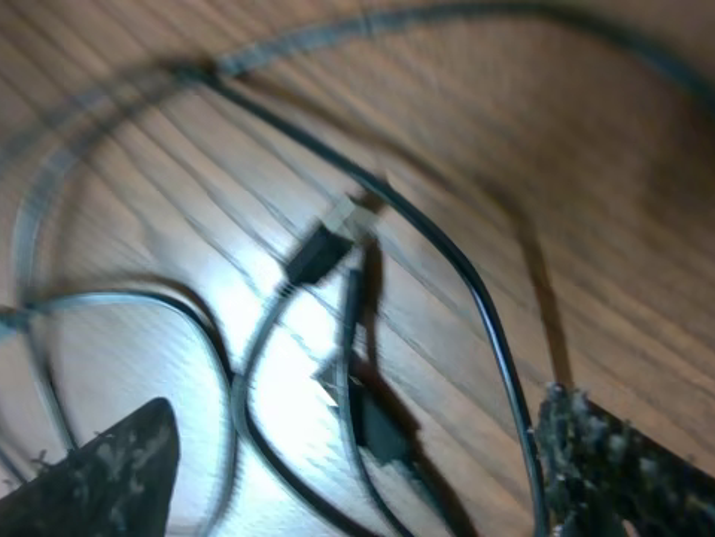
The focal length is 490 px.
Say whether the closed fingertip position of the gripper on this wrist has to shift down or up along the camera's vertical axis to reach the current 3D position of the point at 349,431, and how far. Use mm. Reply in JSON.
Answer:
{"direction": "down", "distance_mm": 22}

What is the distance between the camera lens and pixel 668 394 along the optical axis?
0.145 m

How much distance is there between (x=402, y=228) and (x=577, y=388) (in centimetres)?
7.4

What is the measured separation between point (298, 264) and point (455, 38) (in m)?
0.083

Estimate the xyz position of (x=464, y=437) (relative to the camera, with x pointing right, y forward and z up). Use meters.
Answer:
(0.036, 0.166, -0.058)

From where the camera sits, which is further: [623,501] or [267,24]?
[267,24]

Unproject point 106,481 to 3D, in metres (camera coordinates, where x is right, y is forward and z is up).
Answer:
(-0.037, 0.069, -0.031)

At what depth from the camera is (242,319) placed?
178 mm

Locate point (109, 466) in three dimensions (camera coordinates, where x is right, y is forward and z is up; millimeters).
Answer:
(-37, 70, -29)

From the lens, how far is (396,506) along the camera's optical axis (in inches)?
7.05

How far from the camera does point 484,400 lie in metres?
0.161

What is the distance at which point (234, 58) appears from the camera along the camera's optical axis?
0.155m

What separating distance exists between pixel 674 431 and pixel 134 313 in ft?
0.629

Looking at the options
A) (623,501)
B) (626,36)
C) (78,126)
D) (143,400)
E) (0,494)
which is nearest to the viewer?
(623,501)

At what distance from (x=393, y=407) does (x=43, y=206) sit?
15.8 centimetres

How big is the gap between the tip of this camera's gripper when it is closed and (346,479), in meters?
0.098

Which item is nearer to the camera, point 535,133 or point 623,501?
point 623,501

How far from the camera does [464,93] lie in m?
0.140

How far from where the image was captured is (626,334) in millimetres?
144

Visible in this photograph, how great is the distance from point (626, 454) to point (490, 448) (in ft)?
0.330

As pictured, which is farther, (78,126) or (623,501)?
(78,126)

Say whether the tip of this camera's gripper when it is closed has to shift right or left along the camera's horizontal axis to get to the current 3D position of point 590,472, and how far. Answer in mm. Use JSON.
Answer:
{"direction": "right", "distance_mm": 40}

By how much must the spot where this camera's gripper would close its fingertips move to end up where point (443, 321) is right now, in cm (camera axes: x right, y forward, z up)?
(3.0, 6.3, 1.7)

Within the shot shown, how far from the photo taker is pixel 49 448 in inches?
8.73

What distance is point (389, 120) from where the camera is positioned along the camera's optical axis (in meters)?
0.147

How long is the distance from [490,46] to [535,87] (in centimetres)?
1.7

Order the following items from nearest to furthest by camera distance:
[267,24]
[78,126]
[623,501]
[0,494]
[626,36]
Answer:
[623,501], [626,36], [267,24], [78,126], [0,494]
